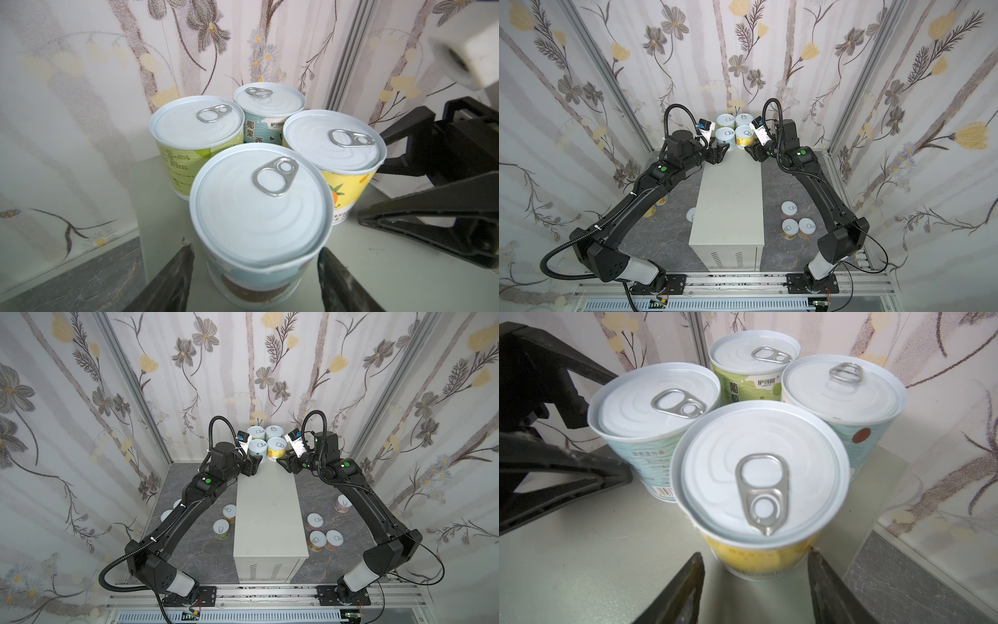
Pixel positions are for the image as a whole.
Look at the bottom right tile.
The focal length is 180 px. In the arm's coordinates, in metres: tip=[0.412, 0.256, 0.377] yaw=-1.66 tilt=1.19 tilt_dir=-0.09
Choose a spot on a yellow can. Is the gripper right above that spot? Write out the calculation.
Yellow can: at (758, 480)
Where the gripper would land: (753, 562)
Gap right in the picture ≈ 0.002 m
Gap up in the picture ≈ 0.018 m
Picture right, in the arm's axes = (cos(yaw), sin(yaw)) = (cos(-1.66), sin(-1.66)) = (-0.089, -0.996)
Picture up, in the arm's axes = (-sin(yaw), cos(yaw)) = (0.996, -0.089)
Move = gap right × picture right + gap up × picture up = 0.002 × (-0.089, -0.996) + 0.018 × (0.996, -0.089) = (0.018, -0.004) m
New position = tip + move = (0.412, 0.256) + (0.018, -0.004) = (0.430, 0.252) m
Distance to move = √(0.018² + (-0.004)²) = 0.018 m
Lined up (within 0.02 m)? 0.018 < 0.02, so yes
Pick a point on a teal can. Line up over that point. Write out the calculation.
Teal can: at (842, 400)
Where the gripper would land: (753, 562)
Gap right in the picture ≈ 0.053 m
Gap up in the picture ≈ 0.070 m
Picture right, in the arm's axes = (cos(yaw), sin(yaw)) = (cos(-1.66), sin(-1.66)) = (-0.089, -0.996)
Picture up, in the arm's axes = (-sin(yaw), cos(yaw)) = (0.996, -0.089)
Move = gap right × picture right + gap up × picture up = 0.053 × (-0.089, -0.996) + 0.070 × (0.996, -0.089) = (0.065, -0.059) m
New position = tip + move = (0.412, 0.256) + (0.065, -0.059) = (0.477, 0.197) m
Distance to move = √(0.065² + (-0.059)²) = 0.088 m
Already lined up (within 0.02 m)? 0.088 ≥ 0.02, so no
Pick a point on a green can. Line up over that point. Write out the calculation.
Green can: at (752, 365)
Where the gripper would land: (753, 562)
Gap right in the picture ≈ 0.000 m
Gap up in the picture ≈ 0.117 m
Picture right, in the arm's axes = (cos(yaw), sin(yaw)) = (cos(-1.66), sin(-1.66)) = (-0.089, -0.996)
Picture up, in the arm's axes = (-sin(yaw), cos(yaw)) = (0.996, -0.089)
Move = gap right × picture right + gap up × picture up = 0.000 × (-0.089, -0.996) + 0.117 × (0.996, -0.089) = (0.117, -0.010) m
New position = tip + move = (0.412, 0.256) + (0.117, -0.010) = (0.529, 0.246) m
Distance to move = √(0.117² + (-0.010)²) = 0.117 m
Already lined up (within 0.02 m)? 0.117 ≥ 0.02, so no
